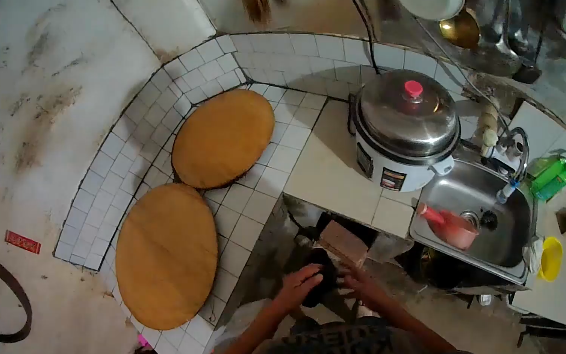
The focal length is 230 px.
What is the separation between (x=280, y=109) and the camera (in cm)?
93.8

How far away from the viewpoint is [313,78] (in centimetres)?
85.9

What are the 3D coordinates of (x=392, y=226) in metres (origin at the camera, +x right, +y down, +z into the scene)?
(0.333, 0.148, 0.638)

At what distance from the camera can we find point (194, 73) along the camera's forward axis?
39.86 inches

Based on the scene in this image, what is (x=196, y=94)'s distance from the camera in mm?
1120

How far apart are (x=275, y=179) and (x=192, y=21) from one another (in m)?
0.774

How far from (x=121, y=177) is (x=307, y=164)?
2.921 ft

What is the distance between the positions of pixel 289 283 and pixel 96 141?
39.12 inches

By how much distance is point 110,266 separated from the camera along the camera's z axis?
3.049ft

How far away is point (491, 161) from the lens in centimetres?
57.8

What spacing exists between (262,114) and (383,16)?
1.977 feet

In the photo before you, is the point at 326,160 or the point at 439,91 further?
the point at 326,160

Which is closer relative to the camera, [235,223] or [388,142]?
[388,142]

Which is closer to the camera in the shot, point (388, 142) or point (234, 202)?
point (388, 142)

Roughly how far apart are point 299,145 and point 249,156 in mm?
191

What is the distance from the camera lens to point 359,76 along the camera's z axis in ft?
2.397

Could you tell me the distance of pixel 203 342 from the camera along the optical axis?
62.2cm

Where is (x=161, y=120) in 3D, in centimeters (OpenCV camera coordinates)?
(-62.5, -29.6, 106.1)

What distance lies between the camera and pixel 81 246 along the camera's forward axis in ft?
2.579

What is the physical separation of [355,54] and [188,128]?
0.797 metres

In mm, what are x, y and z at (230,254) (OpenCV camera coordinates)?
(-175, 257, 734)
